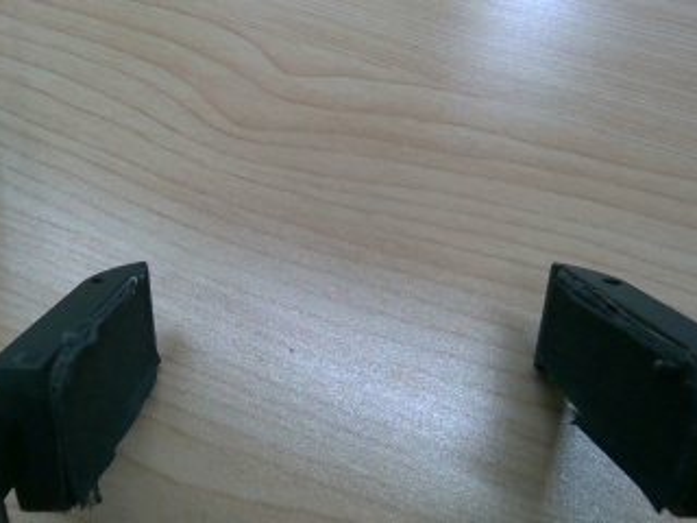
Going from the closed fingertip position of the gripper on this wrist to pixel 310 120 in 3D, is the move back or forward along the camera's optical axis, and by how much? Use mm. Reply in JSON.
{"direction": "forward", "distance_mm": 22}

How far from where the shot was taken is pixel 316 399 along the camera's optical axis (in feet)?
0.325

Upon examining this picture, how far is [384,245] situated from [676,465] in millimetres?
69

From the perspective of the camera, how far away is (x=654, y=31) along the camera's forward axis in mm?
163

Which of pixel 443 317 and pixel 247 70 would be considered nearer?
pixel 443 317

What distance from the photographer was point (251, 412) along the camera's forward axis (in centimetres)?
9.7

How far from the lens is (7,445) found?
0.184ft

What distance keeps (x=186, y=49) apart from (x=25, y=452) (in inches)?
5.05

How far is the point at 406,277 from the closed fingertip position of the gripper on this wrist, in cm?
1.6

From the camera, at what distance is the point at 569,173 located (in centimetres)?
13.3

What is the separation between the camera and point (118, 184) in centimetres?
12.0

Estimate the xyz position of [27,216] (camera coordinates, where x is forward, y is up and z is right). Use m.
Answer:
(0.113, 0.011, -0.082)

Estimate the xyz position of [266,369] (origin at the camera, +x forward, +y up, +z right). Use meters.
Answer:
(0.101, -0.023, -0.018)

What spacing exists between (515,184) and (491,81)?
38 millimetres

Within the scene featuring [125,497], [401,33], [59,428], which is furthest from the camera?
[401,33]

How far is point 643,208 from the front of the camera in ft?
0.424

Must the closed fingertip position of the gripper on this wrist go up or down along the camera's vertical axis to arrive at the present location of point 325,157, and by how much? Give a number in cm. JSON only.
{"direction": "up", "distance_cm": 3.7}

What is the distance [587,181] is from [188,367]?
11.2 cm

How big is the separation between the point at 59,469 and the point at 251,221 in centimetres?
7.2

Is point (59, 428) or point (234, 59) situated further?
point (234, 59)

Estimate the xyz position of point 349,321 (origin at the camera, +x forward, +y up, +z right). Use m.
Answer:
(0.108, -0.014, 0.000)

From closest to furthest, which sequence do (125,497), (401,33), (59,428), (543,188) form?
(59,428)
(125,497)
(543,188)
(401,33)

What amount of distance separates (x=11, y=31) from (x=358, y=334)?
5.92 inches

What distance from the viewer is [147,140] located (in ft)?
0.418

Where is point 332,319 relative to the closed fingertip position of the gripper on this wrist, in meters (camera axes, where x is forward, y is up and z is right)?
(-0.005, -0.005, -0.002)

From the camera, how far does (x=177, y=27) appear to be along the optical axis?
15.0 centimetres

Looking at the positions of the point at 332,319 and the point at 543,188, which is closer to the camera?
the point at 332,319
